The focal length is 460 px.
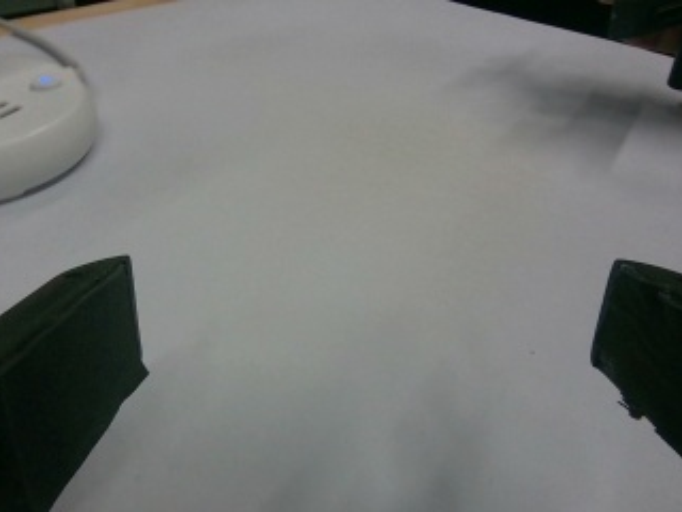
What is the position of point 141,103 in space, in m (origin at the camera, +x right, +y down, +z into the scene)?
(-0.131, -0.100, 0.298)

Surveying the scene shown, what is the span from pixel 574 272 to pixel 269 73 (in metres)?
0.259

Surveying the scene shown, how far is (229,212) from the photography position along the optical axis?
22.7 centimetres

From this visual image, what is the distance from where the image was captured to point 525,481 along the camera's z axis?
0.485 feet

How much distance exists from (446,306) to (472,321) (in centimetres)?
1.2

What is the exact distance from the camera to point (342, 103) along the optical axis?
333 millimetres

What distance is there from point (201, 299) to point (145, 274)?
28 millimetres

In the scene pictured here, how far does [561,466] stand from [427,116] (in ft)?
0.809

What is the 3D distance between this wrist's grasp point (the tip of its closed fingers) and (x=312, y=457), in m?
0.064

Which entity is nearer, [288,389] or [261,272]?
[288,389]

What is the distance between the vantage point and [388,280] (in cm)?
20.6

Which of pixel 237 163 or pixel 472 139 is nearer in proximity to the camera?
pixel 237 163

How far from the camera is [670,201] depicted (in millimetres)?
283

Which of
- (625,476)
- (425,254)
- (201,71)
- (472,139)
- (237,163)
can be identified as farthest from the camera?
(201,71)

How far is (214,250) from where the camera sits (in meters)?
0.206

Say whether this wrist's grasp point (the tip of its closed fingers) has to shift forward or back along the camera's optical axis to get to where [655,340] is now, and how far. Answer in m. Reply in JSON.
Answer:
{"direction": "back", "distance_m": 0.038}

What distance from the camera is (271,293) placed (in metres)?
0.192

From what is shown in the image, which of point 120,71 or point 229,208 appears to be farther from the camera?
point 120,71

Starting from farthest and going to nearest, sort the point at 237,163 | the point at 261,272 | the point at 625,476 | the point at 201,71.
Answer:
the point at 201,71, the point at 237,163, the point at 261,272, the point at 625,476

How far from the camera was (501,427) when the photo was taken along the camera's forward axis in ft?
0.525

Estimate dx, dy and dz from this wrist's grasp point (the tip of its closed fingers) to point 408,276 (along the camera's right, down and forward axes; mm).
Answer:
(25, 2, 95)

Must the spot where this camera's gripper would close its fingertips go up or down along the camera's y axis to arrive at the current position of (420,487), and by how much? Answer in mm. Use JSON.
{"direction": "down", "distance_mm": 63}

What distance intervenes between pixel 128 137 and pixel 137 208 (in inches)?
2.76

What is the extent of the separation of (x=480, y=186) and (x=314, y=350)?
0.154 metres

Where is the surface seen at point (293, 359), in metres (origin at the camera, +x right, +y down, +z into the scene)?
(-0.018, 0.038, 0.169)

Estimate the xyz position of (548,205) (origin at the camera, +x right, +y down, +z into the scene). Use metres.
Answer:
(0.117, -0.028, 0.266)

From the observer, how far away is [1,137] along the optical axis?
0.658 feet
